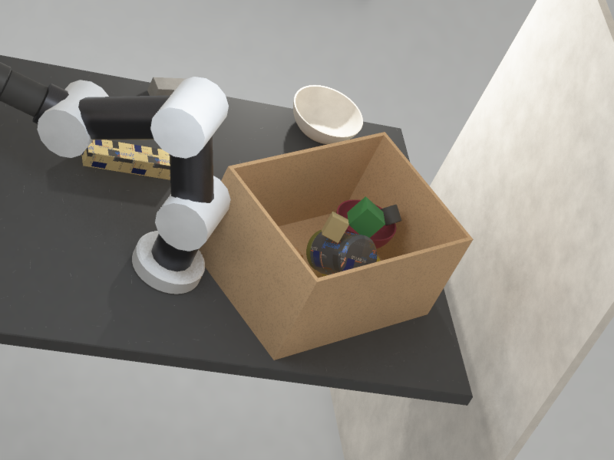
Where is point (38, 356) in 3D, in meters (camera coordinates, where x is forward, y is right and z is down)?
(4.842, -0.613, 0.289)

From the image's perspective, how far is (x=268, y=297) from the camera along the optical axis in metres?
3.928

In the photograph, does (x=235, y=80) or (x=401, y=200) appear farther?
(x=235, y=80)

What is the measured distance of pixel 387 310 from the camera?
408.1 centimetres

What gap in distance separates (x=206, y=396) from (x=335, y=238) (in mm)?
1068

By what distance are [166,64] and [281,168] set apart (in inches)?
70.07

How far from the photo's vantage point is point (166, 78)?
14.285ft

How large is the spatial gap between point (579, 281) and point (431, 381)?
342mm

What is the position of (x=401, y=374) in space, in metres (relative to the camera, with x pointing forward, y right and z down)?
(4.053, 0.180, 0.277)

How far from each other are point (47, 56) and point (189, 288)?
69.91 inches

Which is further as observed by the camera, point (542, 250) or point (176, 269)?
point (542, 250)

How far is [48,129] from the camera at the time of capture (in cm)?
394.1

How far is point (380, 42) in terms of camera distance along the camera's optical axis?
6.208m

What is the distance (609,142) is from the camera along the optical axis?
4.033 meters

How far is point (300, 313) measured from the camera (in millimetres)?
3869

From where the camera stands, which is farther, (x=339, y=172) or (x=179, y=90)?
(x=339, y=172)

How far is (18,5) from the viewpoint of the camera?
5.701 meters
